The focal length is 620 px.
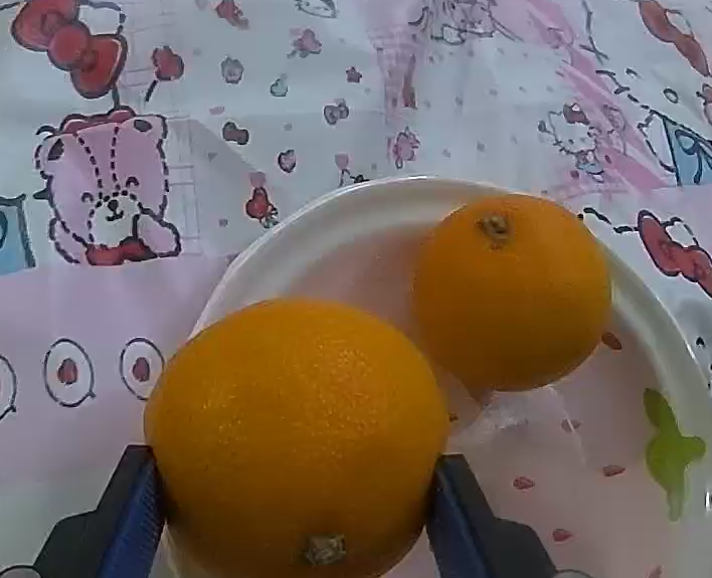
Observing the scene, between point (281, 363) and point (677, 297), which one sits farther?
point (677, 297)

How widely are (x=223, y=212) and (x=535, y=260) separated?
0.10 m

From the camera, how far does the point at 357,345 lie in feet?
0.38

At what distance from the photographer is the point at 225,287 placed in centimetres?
17.2

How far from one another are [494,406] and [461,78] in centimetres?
13.6

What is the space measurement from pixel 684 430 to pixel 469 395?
0.09 meters

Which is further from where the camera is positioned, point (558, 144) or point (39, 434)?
point (558, 144)

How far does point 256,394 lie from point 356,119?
0.444 feet

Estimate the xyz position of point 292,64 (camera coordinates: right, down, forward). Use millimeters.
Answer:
(-22, -81, 214)

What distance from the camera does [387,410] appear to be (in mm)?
110

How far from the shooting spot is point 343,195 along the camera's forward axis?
196mm

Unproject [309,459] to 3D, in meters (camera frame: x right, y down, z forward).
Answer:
(-0.008, 0.029, 0.102)

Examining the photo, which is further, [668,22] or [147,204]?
[668,22]

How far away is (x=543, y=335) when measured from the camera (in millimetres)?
169

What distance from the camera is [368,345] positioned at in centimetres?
11.6

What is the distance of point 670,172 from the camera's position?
268 millimetres

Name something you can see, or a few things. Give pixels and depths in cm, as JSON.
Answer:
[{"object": "white plate", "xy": [697, 389], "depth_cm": 21.3}]

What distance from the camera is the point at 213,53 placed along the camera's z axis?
0.687 ft
